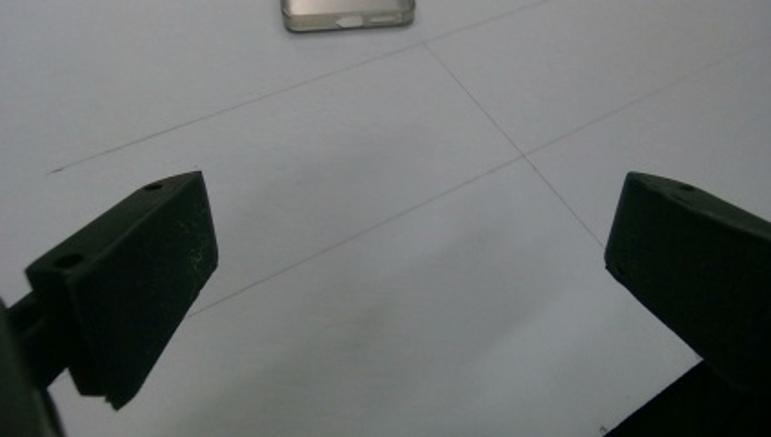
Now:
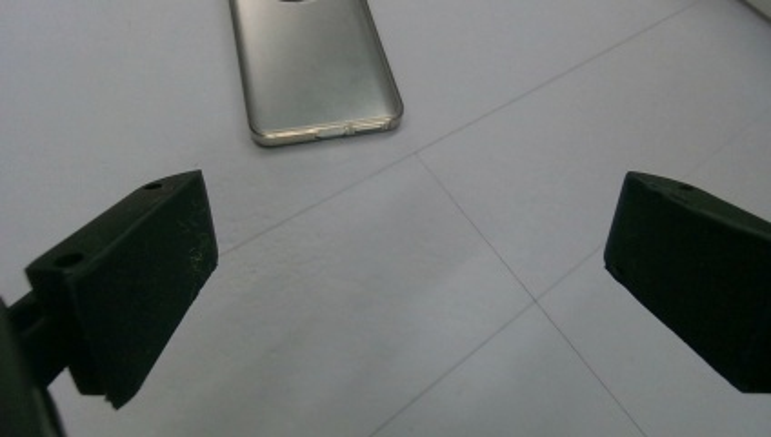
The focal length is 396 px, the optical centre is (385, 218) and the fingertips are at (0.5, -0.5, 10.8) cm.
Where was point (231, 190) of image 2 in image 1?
[265, 67]
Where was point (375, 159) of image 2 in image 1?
[389, 47]
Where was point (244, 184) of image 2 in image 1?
[274, 57]
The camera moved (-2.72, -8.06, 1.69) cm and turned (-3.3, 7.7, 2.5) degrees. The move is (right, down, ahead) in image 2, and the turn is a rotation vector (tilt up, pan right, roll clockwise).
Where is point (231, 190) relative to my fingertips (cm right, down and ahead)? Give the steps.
In image 1: (265, 67)
Lens distortion: small
Corrected for the turn = (265, 67) rotated by (3.3, -7.7, -2.5) degrees = (192, 38)
Disparity in y = 38 − 190 = -152 px
Pixels from centre = 38 − 218 = -180 px
Depth = (focal length × move down − pixels from centre × move ahead) ÷ disparity = (396 × (-8.06) − (-180) × 1.69) ÷ (-152) = (-3191.76 − (-304.2)) ÷ (-152) = -2887.56 ÷ (-152) = 19.0 cm
Right of the camera = (x − centre x) × depth ÷ focal length = (231 − 385) × 19.0 ÷ 396 = -7.4 cm
Down from the camera = (y − centre y) × depth ÷ focal length = (190 − 218) × 19.0 ÷ 396 = -1.3 cm
Offset = (right, down, depth) − fingertips = (-7.4, -1.3, 19.0) − (0.5, -0.5, 10.8) = (-7.9, -0.8, 8.2) cm
Between the fingers? no
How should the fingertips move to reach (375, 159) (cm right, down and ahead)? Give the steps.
In image 1: (389, 47)
Lens distortion: small
Corrected for the turn = (389, 47) rotated by (3.3, -7.7, -2.5) degrees = (327, 19)
Disparity in y = 19 − 159 = -140 px
Pixels from centre = 19 − 218 = -199 px
Depth = (focal length × move down − pixels from centre × move ahead) ÷ disparity = (396 × (-8.06) − (-199) × 1.69) ÷ (-140) = (-3191.76 − (-336.31)) ÷ (-140) = -2855.45 ÷ (-140) = 20.4 cm
Right of the camera = (x − centre x) × depth ÷ focal length = (375 − 385) × 20.4 ÷ 396 = -0.5 cm
Down from the camera = (y − centre y) × depth ÷ focal length = (159 − 218) × 20.4 ÷ 396 = -3.0 cm
Offset = (right, down, depth) − fingertips = (-0.5, -3.0, 20.4) − (0.5, -0.5, 10.8) = (-1.0, -2.5, 9.6) cm
Between the fingers? no
